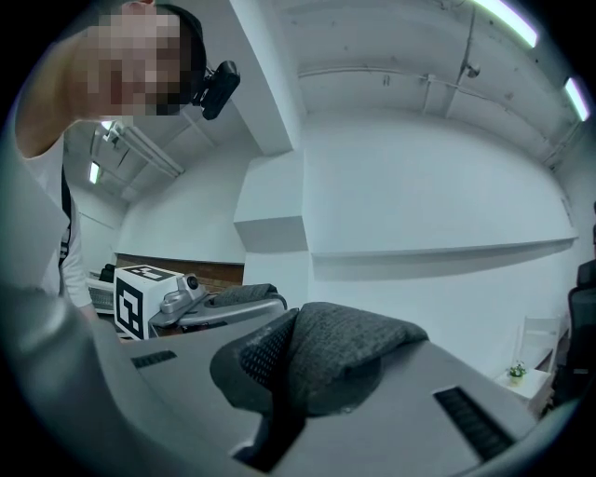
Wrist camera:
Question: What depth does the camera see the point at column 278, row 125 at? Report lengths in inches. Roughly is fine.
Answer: 28

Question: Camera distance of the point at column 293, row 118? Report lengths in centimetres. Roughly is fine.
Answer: 92

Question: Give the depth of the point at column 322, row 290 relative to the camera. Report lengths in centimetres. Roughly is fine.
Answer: 86

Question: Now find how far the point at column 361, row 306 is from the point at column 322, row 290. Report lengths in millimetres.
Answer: 262

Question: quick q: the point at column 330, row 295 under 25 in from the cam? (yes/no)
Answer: No.

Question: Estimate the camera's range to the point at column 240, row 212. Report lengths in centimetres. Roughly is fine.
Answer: 76

